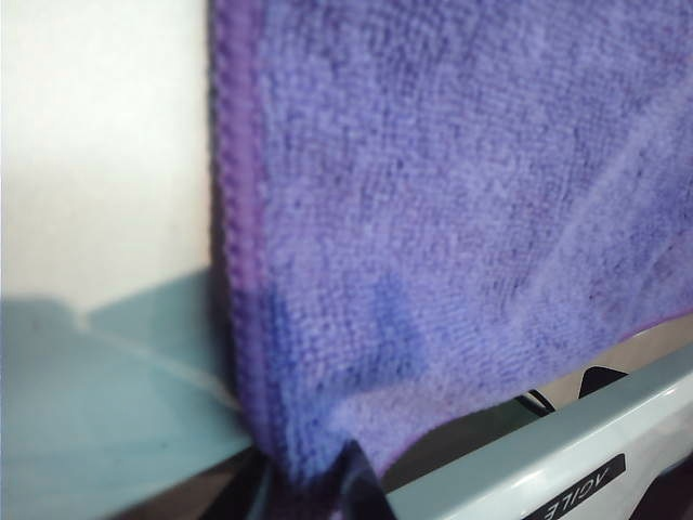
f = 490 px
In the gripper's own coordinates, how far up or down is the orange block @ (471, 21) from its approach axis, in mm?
no orange block in view
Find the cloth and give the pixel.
(455, 216)
